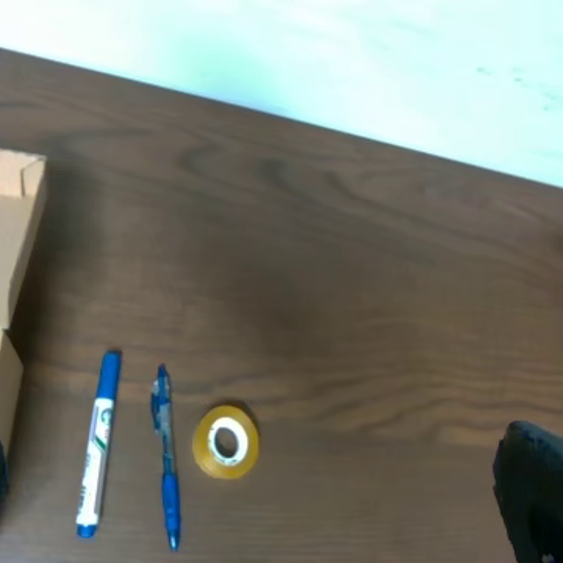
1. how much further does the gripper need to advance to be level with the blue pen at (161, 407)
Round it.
Around 27 centimeters
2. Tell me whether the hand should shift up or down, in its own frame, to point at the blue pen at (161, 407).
Down
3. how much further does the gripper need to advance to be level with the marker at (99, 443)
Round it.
Around 24 centimeters
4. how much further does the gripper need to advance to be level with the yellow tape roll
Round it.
Around 27 centimeters
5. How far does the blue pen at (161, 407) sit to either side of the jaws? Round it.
Left 7 centimeters
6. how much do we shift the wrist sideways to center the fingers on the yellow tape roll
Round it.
Left 2 centimeters
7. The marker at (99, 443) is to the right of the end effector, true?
No
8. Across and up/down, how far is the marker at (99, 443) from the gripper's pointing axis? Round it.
Left 12 centimeters, down 21 centimeters
